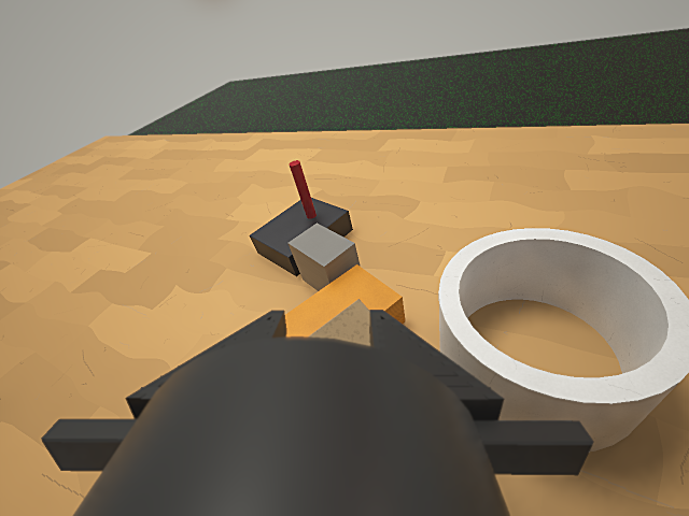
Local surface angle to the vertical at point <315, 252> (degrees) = 89 deg
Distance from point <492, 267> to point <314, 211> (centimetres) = 14.8 cm
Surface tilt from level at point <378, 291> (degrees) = 0 deg
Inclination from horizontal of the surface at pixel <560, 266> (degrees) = 90 deg
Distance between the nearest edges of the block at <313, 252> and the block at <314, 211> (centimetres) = 0.7 cm
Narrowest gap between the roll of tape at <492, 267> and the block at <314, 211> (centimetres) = 11.3 cm
